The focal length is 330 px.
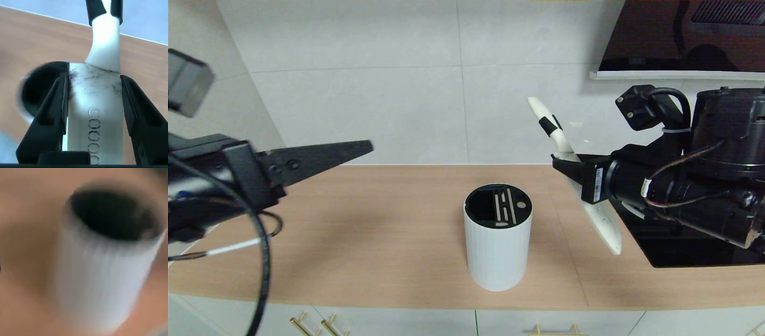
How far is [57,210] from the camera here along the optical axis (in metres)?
0.757

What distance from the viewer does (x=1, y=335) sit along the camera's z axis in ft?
1.683

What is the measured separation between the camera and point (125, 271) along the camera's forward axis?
1.383 feet

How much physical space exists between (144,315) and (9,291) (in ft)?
0.819

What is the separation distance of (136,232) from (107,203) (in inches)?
2.45

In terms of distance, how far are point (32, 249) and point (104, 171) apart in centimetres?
39.1

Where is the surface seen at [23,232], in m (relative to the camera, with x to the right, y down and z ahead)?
(-0.128, -0.041, 0.688)

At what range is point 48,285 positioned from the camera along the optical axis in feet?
1.965

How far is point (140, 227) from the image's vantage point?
495 mm

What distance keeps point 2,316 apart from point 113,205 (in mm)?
258

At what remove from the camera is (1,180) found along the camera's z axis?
80.5 centimetres

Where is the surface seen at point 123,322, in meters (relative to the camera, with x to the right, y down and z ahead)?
(0.070, 0.126, 0.569)

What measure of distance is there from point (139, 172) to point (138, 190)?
9.7 cm

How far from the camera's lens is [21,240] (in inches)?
26.32

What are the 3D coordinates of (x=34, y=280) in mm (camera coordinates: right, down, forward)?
(-93, 54, 602)

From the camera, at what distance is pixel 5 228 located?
68.9 cm

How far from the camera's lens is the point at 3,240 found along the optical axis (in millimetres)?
661
